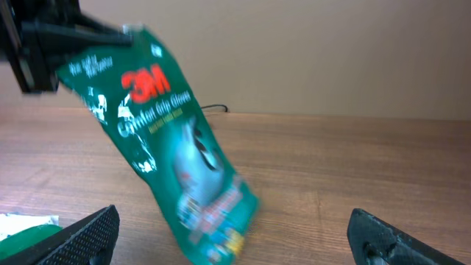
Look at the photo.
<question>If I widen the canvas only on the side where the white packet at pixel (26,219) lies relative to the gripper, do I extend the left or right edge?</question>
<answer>left</answer>
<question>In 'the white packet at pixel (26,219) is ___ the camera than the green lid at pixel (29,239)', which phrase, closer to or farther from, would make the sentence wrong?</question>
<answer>closer to</answer>
